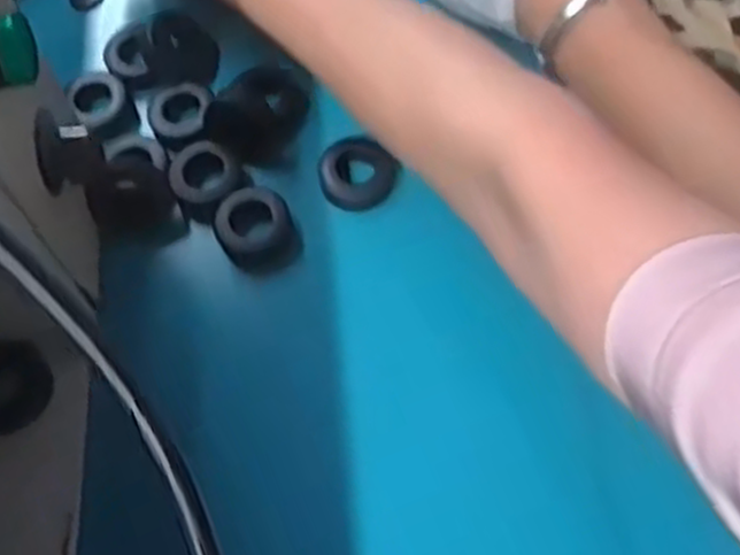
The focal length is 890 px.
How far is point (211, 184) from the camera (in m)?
0.448
